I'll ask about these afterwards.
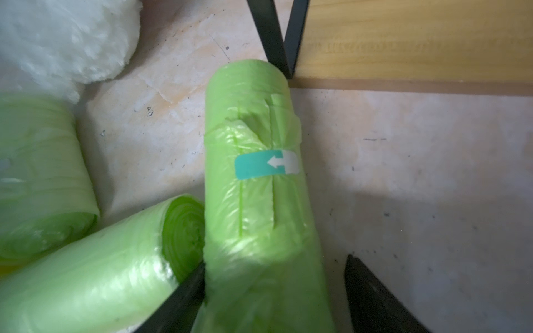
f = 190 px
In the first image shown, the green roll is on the left.
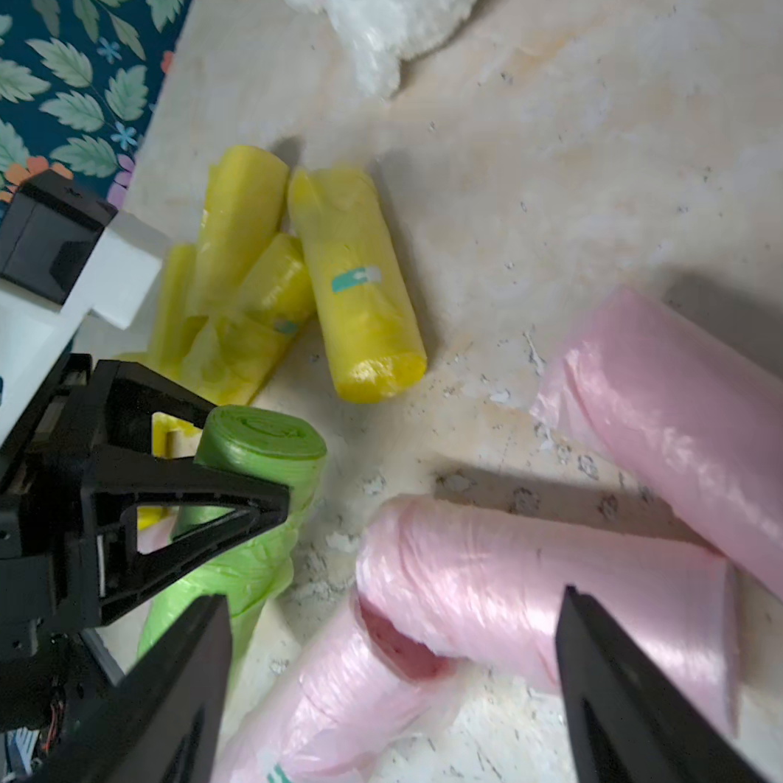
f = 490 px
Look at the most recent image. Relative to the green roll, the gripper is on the right.
